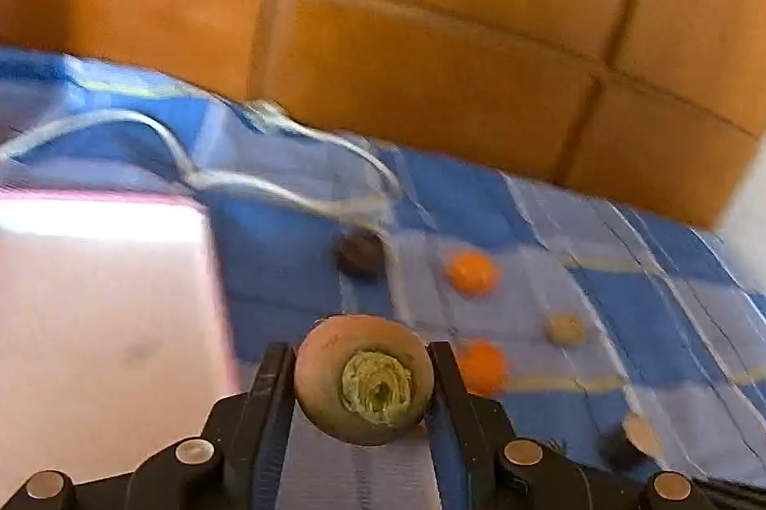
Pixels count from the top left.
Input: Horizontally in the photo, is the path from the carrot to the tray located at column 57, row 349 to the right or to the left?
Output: left
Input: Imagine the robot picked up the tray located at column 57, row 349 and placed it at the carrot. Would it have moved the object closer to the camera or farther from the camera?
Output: closer
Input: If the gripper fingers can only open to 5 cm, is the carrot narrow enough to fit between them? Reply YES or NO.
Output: YES
